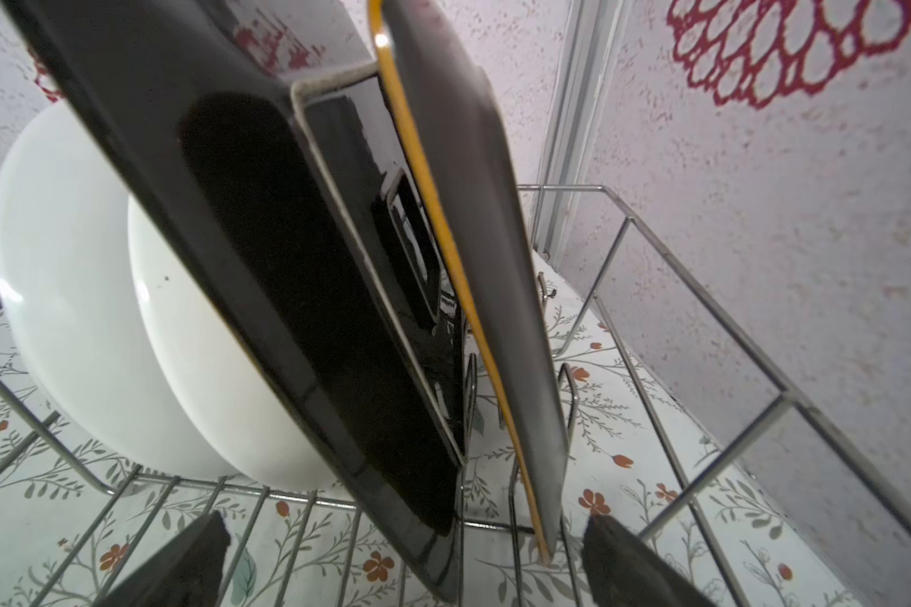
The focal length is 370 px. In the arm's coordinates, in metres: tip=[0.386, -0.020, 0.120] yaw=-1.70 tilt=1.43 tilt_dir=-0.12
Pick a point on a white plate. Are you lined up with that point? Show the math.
White plate: pixel (58, 216)
Going straight down, the gripper lands: below the picture
Offset right in the picture ≈ -0.128 m
Offset up in the picture ≈ 0.088 m
Picture right, in the arm's axes = (cos(yaw), sin(yaw)) = (cos(-1.70), sin(-1.70)) = (-0.129, -0.992)
Picture up, in the arm's axes = (-sin(yaw), cos(yaw)) = (0.992, -0.129)
Move = offset right × picture right + offset up × picture up = -0.128 × (-0.129, -0.992) + 0.088 × (0.992, -0.129) = (0.104, 0.116) m
New position = tip + move = (0.386, -0.020) + (0.104, 0.116) = (0.490, 0.096) m
Length of the move = √(0.104² + 0.116²) = 0.156 m
Lined up (within 0.02 m)? 0.156 ≥ 0.02, so no
